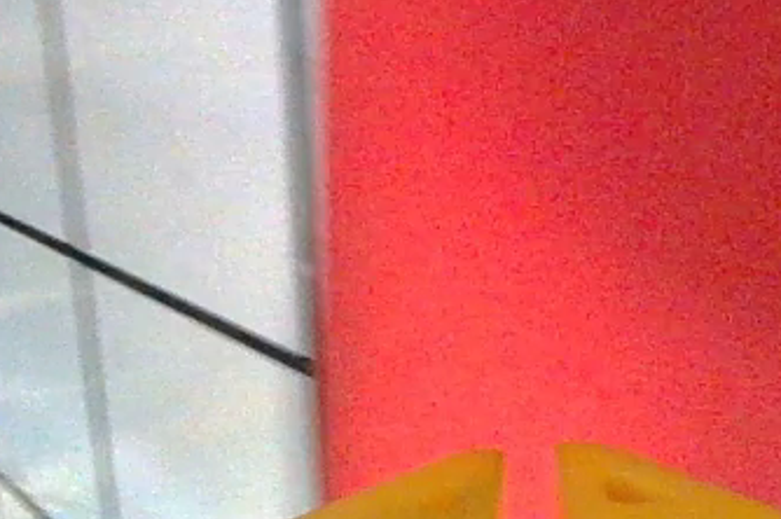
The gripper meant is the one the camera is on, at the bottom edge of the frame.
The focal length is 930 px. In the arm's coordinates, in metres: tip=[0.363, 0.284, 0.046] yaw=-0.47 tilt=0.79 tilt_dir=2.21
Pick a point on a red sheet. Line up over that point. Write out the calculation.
Red sheet: at (665, 50)
Where the gripper would land: (691, 400)
Offset right in the picture ≈ -0.002 m
Offset up in the picture ≈ 0.044 m
Picture right, in the arm's axes = (cos(yaw), sin(yaw)) = (cos(-0.47), sin(-0.47)) = (0.892, -0.453)
Picture up, in the arm's axes = (-sin(yaw), cos(yaw)) = (0.453, 0.892)
Move = offset right × picture right + offset up × picture up = -0.002 × (0.892, -0.453) + 0.044 × (0.453, 0.892) = (0.018, 0.040) m
Target = tip + move = (0.363, 0.284) + (0.018, 0.040) = (0.381, 0.324) m
Distance to move = √(0.018² + 0.040²) = 0.044 m
Lined up already (within 0.02 m)? 0.044 ≥ 0.02, so no
